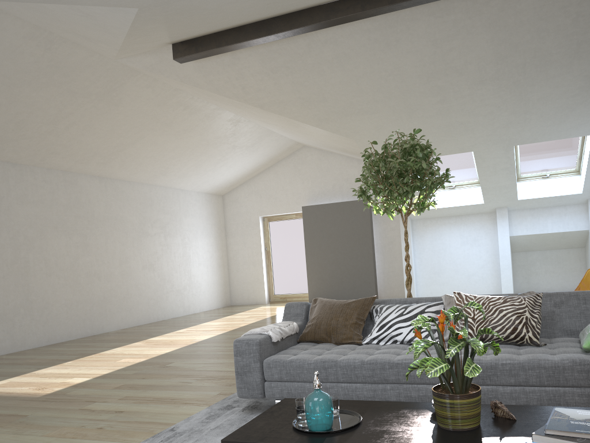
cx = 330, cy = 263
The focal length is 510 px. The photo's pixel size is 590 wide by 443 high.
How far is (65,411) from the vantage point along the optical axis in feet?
12.9

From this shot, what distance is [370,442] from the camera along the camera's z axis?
192 cm

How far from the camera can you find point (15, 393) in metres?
4.70

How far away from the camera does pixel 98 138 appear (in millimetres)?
7930

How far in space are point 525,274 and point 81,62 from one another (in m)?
8.60

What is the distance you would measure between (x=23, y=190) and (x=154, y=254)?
299 centimetres

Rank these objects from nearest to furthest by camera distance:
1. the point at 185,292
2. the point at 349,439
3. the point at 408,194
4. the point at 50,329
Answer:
the point at 349,439 < the point at 408,194 < the point at 50,329 < the point at 185,292

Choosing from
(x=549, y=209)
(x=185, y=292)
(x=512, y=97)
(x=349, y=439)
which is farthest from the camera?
(x=185, y=292)

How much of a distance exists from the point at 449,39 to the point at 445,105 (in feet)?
3.89

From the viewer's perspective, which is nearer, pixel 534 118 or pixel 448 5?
pixel 448 5

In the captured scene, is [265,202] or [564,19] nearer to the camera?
[564,19]

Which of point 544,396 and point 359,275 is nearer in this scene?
point 544,396

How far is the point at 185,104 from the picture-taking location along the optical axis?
318 inches

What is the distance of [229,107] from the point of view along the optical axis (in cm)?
814

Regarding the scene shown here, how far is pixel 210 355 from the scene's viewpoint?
5.96 m

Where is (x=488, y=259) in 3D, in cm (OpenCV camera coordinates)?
(306, -9, 986)

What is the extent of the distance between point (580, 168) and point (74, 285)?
28.7 ft

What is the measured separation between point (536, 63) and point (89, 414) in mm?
5889

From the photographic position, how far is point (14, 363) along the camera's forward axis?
253 inches

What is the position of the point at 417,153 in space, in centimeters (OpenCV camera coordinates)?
(66, -84, 386)

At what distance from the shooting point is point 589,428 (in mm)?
1674

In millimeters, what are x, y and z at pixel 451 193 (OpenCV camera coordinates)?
(2292, -1333, 9683)

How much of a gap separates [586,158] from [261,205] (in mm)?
7240
